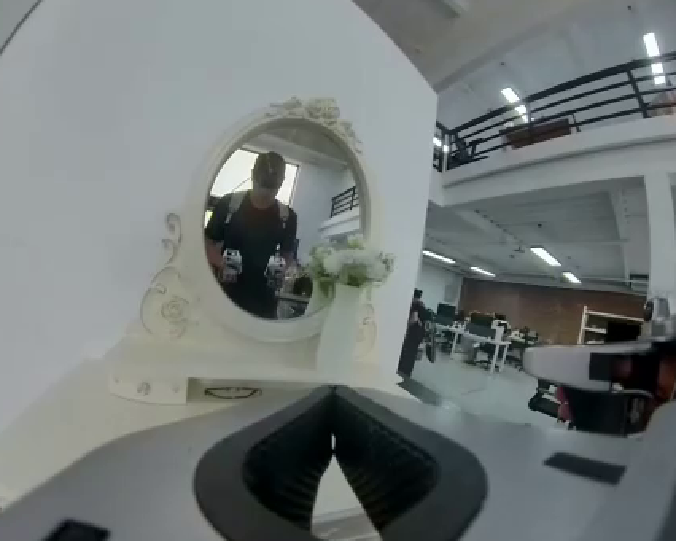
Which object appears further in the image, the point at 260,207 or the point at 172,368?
the point at 260,207

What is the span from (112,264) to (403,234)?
2.753 ft

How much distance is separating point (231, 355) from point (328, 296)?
30.0cm

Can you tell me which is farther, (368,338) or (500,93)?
(500,93)

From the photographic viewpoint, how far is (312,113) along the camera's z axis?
60.7cm

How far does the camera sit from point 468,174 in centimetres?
258.6

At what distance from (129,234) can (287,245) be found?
1.279 ft

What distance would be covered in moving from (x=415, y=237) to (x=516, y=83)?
5.162 meters

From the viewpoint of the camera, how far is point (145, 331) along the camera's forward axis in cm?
46.0

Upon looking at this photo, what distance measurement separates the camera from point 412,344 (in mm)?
3466

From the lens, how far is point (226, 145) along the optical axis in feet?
1.710

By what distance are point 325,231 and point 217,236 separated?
0.293 metres

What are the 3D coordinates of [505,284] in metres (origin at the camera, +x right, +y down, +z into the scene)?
(4.386, 0.346, 5.615)

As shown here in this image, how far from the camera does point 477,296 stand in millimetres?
5735

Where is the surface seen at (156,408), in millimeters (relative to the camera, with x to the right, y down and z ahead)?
(-363, 277, 371)

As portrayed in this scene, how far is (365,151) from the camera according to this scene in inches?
27.51

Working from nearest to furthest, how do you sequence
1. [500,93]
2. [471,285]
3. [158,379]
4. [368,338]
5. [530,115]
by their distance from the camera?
[158,379], [368,338], [530,115], [500,93], [471,285]

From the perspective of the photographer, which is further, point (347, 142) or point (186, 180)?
point (347, 142)

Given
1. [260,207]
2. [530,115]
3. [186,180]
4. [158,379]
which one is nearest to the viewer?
[158,379]

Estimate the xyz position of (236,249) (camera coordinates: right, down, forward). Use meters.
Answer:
(-0.256, -0.055, 0.574)

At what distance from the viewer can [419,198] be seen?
85.8 cm

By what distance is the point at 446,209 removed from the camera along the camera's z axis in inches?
121.87

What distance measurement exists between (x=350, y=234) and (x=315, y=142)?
0.291 m
